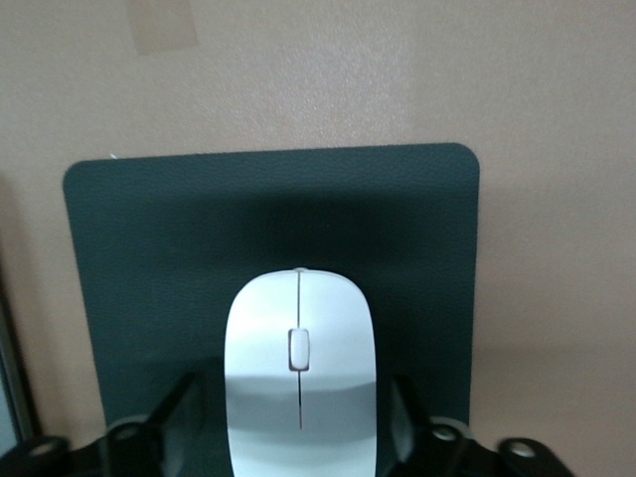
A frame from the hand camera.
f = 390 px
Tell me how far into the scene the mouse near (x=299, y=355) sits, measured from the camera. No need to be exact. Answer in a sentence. The camera sees the mouse near (x=299, y=355) at a depth of 15 cm.
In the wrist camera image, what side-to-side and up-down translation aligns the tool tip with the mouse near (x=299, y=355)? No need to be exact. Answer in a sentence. To aim the arm at the mouse near (x=299, y=355), jog it 0 cm to the right and 2 cm up.
